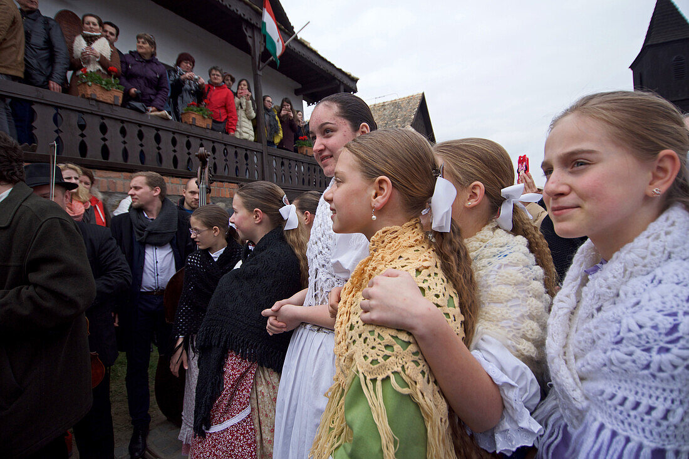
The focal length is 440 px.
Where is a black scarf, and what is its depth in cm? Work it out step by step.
Pixel: (245, 317)
Endpoints: (193, 429), (280, 228)
Apparent size = sqrt((280 - 193)^2 + (429 - 228)^2) = 219 px
Physical size: about 90.3 cm
Distance = focal length * physical size / apparent size = 440 * 90.3 / 219 = 181.4 cm
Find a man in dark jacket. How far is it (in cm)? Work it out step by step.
Pixel: (150, 277)
Endpoints: (135, 457), (156, 173)
Apparent size = sqrt((156 - 135)^2 + (457 - 173)^2) = 285 px
Physical size: about 187.2 cm
Distance = focal length * physical size / apparent size = 440 * 187.2 / 285 = 289.0 cm
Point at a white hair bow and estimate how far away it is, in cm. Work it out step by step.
Pixel: (442, 205)
Endpoints: (440, 232), (445, 178)
Apparent size = sqrt((445 - 440)^2 + (232 - 178)^2) = 54 px
Physical size: about 12.9 cm
Distance = focal length * physical size / apparent size = 440 * 12.9 / 54 = 105.1 cm
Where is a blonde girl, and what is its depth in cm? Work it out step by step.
Pixel: (500, 293)
Endpoints: (473, 138), (503, 453)
Apparent size = sqrt((503 - 473)^2 + (453 - 138)^2) = 316 px
Physical size: about 78.3 cm
Distance = focal length * physical size / apparent size = 440 * 78.3 / 316 = 109.0 cm
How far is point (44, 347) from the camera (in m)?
1.606
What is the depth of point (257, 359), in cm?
173.2
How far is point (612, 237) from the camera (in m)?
0.935
